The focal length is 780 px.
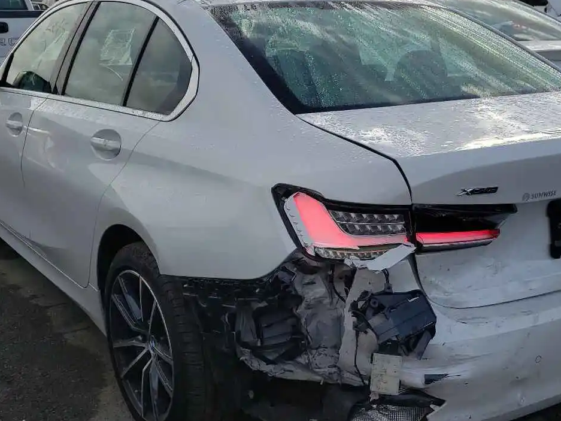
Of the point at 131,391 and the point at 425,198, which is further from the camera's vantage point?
the point at 131,391

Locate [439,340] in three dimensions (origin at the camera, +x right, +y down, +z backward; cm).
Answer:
(45, 37, -219)

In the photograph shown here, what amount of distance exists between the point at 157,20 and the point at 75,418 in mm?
1679

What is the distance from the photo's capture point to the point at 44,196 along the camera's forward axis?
376cm

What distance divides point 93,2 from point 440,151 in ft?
7.30

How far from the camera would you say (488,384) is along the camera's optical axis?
2.24m

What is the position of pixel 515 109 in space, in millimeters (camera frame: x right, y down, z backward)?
(825, -353, -2746)

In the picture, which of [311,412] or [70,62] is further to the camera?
[70,62]

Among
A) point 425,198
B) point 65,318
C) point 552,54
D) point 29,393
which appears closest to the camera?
point 425,198

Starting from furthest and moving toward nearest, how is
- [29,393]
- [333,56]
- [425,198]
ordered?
[29,393] → [333,56] → [425,198]

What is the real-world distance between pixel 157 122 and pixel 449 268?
49.7 inches

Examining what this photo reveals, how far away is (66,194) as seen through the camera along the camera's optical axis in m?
3.48

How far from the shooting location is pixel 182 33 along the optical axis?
301cm

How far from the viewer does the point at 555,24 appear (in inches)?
262

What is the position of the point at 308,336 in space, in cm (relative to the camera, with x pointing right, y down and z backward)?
(8, 38, -235)

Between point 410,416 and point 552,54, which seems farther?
point 552,54

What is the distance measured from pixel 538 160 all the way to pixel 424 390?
2.45 ft

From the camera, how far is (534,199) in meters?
2.29

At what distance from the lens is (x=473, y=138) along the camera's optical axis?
237 cm

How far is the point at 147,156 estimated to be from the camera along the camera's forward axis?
288 cm

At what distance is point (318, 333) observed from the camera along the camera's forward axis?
91.6 inches

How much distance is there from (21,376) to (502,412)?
2.30 m

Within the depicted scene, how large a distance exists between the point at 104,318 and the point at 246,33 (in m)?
1.31
